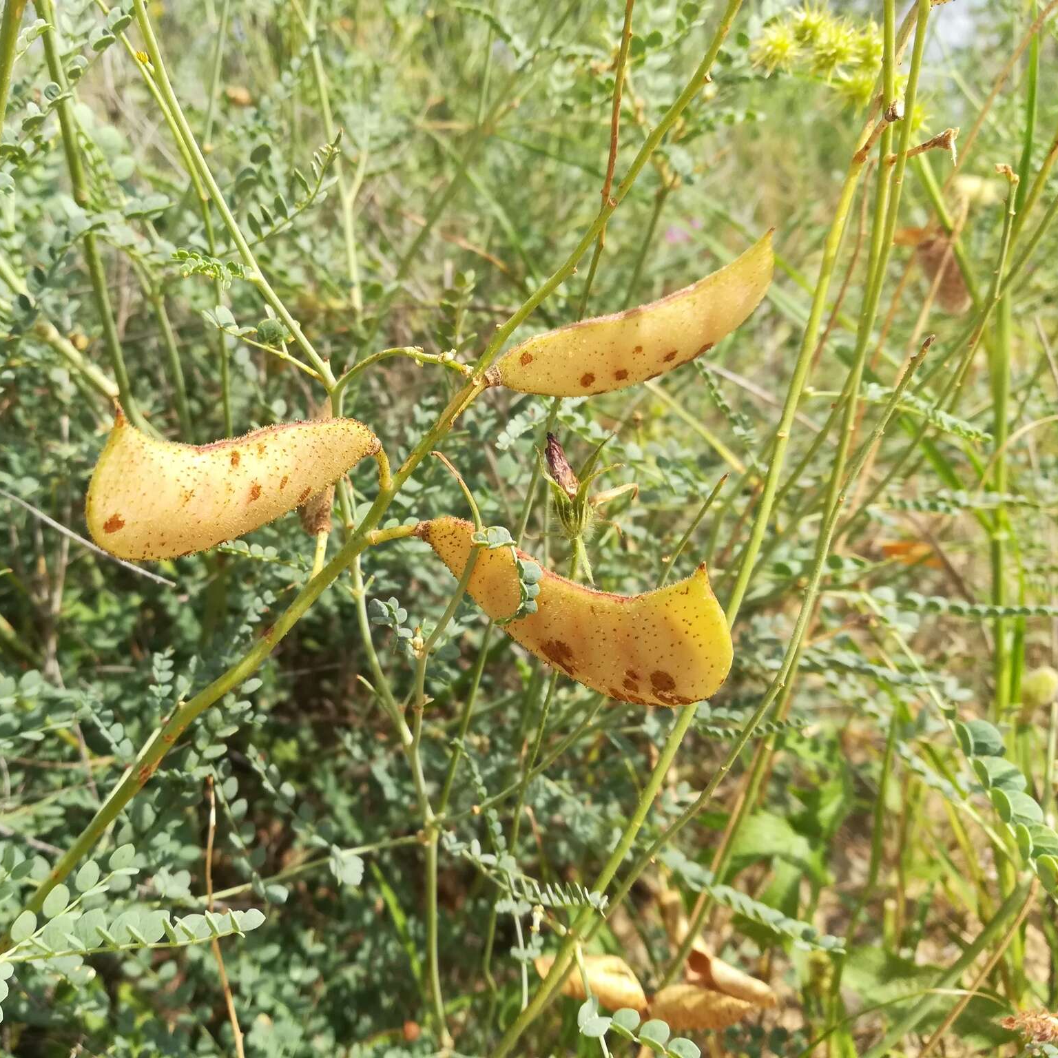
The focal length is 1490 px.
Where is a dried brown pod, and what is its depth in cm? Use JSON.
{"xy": [602, 981], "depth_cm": 21.3}
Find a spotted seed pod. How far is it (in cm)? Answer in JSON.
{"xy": [211, 483], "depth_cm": 14.4}
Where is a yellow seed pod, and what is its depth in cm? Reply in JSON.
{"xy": [602, 625], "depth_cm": 15.1}
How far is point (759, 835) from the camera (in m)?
0.270
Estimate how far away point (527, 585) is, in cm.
15.1
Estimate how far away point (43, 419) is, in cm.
29.0
